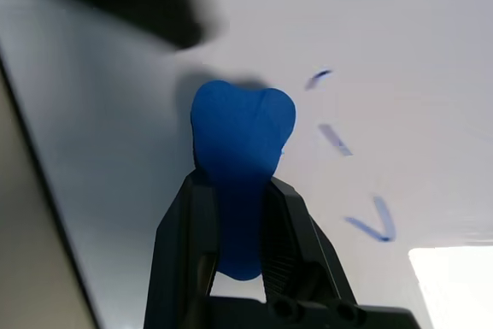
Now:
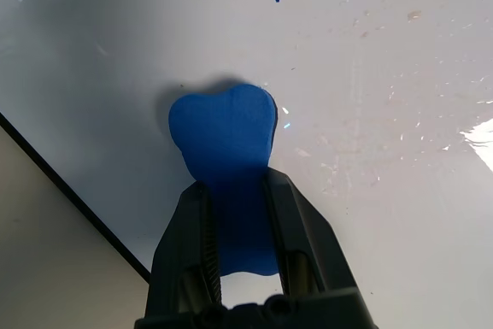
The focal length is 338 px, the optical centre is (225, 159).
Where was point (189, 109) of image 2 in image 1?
moved
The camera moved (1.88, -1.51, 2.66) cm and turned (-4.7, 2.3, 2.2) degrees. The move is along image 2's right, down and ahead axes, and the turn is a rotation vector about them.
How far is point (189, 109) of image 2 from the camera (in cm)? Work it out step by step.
Match in image 1: it moved, so can't triangulate
Depth by eye ≈ 13.0 cm
